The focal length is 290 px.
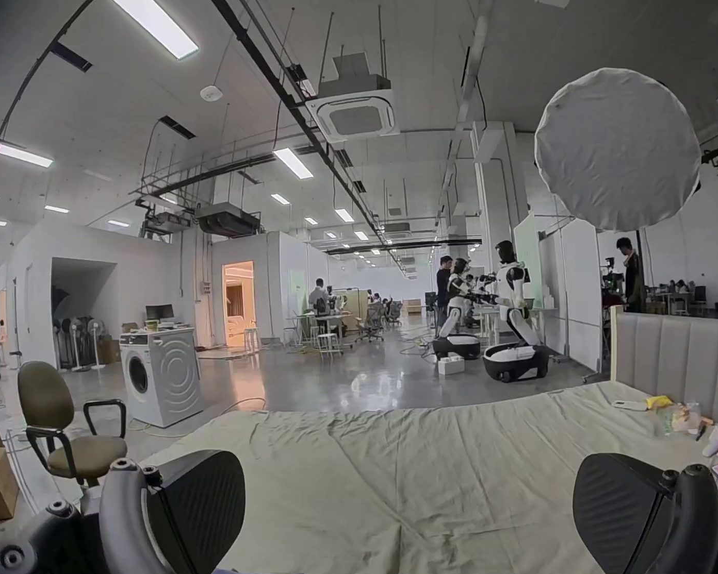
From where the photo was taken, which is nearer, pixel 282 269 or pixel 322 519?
pixel 322 519

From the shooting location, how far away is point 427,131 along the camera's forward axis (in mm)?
6354

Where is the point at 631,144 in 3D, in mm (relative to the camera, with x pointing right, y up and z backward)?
(1132, 674, -796)

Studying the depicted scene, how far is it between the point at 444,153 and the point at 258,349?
6847 millimetres

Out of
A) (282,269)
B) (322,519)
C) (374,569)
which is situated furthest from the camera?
(282,269)

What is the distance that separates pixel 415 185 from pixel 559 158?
7418 mm

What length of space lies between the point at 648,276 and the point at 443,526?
6.312 metres

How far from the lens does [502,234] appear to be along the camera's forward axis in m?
5.690

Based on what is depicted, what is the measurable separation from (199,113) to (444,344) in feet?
21.923

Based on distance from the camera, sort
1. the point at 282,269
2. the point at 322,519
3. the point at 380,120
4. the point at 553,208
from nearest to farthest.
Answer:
the point at 322,519 → the point at 380,120 → the point at 553,208 → the point at 282,269

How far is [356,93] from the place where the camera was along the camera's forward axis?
9.497 feet

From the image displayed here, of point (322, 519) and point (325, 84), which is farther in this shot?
point (325, 84)

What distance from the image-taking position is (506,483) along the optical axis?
1.825ft

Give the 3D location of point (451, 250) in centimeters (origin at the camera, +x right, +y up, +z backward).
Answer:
(239.1, 97.8, -738.1)

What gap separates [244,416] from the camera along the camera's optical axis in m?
1.249

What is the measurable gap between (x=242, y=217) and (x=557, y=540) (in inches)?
306.67

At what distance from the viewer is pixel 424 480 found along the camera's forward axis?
25.39 inches

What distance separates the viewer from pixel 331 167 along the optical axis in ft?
17.789

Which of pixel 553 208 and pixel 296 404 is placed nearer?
pixel 296 404

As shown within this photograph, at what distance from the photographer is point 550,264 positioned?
3634 millimetres

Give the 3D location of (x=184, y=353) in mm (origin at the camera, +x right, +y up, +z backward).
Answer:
(-1670, -582, -2454)

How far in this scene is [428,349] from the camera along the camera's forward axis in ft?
16.251

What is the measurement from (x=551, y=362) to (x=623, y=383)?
2531 millimetres
